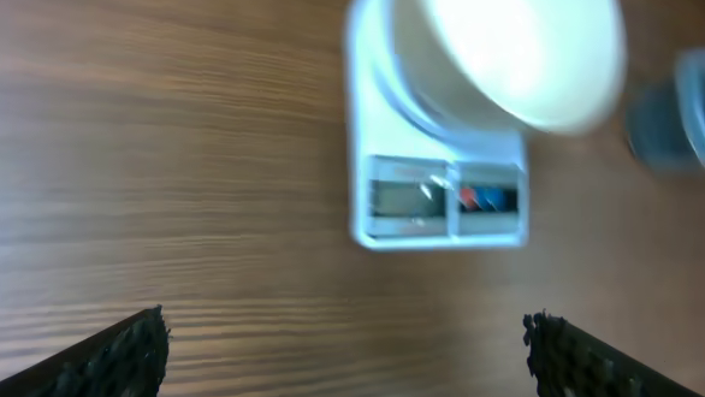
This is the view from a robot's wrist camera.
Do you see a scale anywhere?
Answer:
Yes
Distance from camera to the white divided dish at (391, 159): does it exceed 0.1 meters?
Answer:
Not visible
